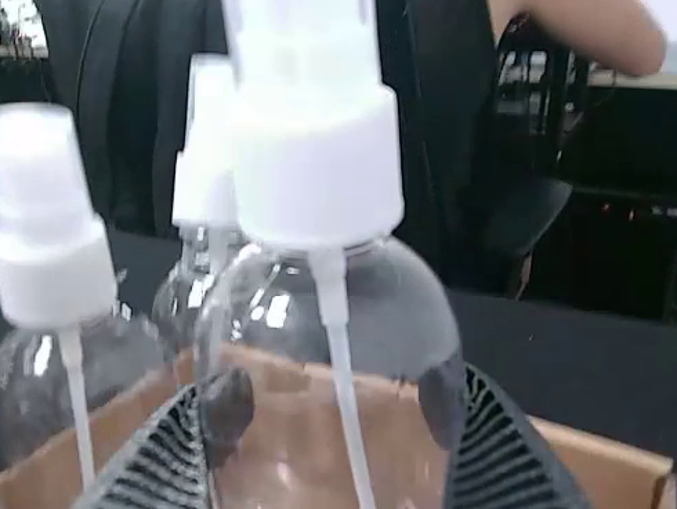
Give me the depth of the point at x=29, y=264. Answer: Around 12.7 cm
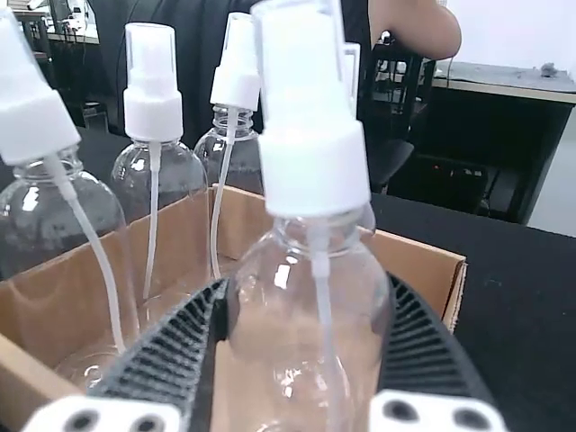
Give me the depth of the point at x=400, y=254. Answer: Around 20.5 cm
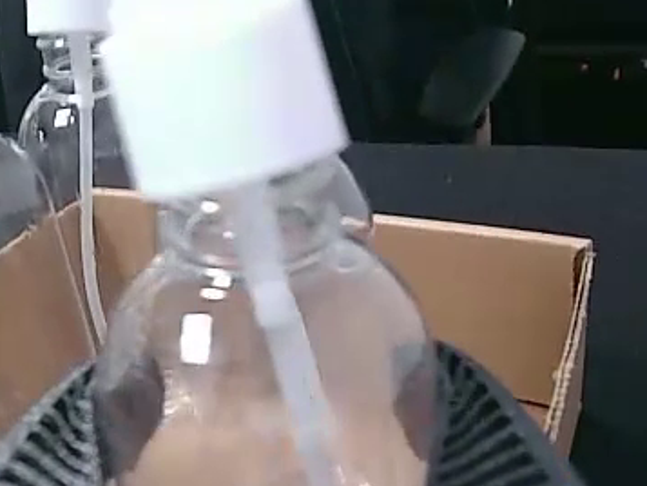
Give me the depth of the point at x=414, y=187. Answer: Around 31.5 cm
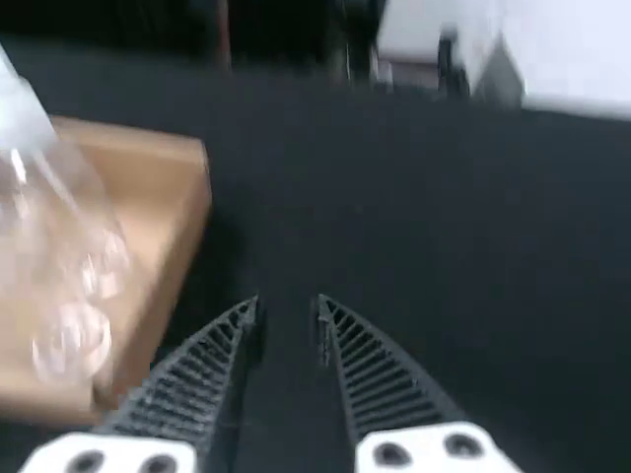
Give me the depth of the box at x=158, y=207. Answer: Around 28.7 cm
